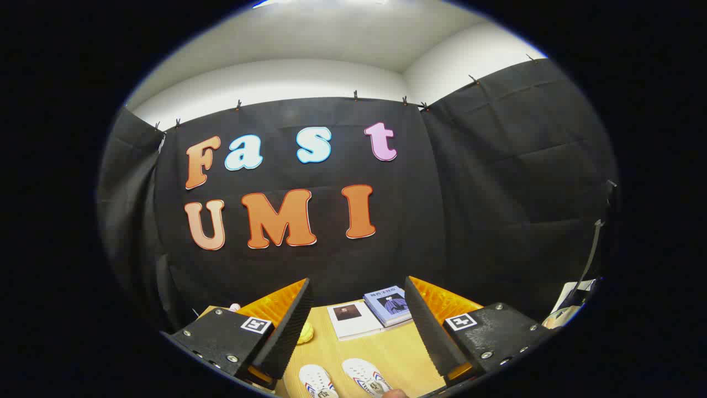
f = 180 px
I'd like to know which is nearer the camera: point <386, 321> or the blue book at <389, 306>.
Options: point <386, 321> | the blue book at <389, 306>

point <386, 321>

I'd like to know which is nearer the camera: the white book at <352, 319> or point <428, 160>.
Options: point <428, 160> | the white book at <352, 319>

the white book at <352, 319>

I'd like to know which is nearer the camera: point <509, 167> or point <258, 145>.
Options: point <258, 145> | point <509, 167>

point <509, 167>

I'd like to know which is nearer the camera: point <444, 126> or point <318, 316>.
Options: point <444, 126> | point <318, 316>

point <318, 316>

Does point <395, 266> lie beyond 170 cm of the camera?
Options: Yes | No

No

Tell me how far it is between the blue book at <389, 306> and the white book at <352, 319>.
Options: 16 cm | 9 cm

16 cm

